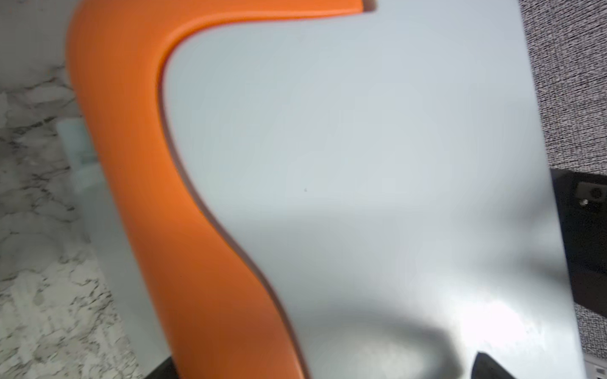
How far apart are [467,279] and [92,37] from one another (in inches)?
4.62

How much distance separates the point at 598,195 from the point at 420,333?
5.56 inches

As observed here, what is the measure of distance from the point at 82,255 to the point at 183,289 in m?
0.153

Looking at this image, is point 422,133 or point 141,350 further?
point 141,350

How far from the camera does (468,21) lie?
9.0cm

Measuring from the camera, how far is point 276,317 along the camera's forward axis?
7.2cm

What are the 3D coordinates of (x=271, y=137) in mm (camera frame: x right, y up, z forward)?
(-8, 12, 73)

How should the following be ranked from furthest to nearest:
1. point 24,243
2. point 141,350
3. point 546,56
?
point 546,56 → point 141,350 → point 24,243

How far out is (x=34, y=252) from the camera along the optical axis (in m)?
0.166

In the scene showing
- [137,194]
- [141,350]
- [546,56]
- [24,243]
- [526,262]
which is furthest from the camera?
[546,56]

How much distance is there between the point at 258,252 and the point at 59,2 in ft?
0.730

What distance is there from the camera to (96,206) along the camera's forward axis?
0.617ft

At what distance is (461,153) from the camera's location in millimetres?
89

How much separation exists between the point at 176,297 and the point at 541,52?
682 millimetres

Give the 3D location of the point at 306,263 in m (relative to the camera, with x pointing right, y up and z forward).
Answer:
(0.001, -0.018, 0.074)

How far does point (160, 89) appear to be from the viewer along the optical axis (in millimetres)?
68

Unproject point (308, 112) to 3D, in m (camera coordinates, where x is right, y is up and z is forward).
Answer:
(0.002, 0.019, 0.075)

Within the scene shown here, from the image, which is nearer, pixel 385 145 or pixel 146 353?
pixel 385 145

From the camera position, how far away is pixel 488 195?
91 millimetres

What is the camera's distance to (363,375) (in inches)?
3.07

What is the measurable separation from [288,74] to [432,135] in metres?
0.047

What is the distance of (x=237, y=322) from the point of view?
0.071 m

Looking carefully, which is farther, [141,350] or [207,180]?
[141,350]
